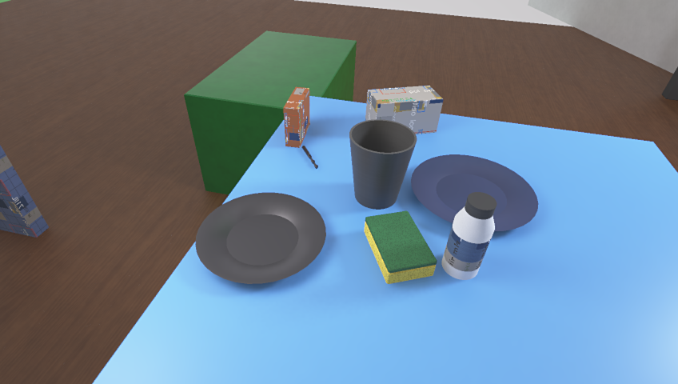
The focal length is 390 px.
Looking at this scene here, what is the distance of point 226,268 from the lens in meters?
0.44

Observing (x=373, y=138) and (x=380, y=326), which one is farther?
(x=373, y=138)

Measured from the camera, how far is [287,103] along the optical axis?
2.089 feet

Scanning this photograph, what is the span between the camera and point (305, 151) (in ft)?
2.15

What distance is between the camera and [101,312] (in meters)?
1.31

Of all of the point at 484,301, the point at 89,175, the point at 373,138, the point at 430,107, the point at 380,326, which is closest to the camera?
the point at 380,326

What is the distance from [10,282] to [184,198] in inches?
26.61

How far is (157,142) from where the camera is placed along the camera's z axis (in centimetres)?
214.0

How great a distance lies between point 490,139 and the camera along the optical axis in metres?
0.71

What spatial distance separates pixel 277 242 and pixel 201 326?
5.21 inches

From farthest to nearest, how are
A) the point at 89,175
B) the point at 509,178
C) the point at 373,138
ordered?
the point at 89,175
the point at 509,178
the point at 373,138

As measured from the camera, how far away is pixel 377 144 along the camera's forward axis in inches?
22.12

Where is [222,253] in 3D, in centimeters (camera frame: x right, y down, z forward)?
(-13.9, 7.3, 46.6)

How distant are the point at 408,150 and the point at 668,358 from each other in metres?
0.34

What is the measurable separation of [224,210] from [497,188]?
402 mm

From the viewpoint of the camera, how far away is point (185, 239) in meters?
1.58

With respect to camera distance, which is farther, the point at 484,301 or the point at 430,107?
the point at 430,107

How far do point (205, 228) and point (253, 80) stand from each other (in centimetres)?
128.4

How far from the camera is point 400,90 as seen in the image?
70.9 cm

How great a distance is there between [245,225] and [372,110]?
32.2 cm

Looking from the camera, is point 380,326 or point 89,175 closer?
point 380,326

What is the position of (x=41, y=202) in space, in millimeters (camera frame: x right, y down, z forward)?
(-1319, 48, 1723)

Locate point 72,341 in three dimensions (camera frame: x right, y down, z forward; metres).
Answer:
(-0.838, 0.469, 1.222)
